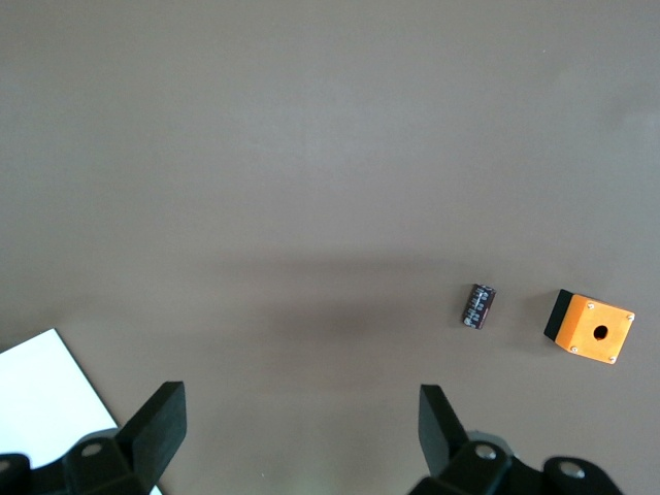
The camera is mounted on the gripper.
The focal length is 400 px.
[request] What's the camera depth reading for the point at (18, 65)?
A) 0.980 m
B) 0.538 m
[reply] B
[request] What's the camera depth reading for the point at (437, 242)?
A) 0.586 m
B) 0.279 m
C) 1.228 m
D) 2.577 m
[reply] A
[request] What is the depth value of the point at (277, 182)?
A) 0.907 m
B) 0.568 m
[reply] B
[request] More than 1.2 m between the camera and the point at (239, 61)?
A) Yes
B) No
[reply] B
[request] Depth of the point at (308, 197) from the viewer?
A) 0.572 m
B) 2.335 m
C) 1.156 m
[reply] A
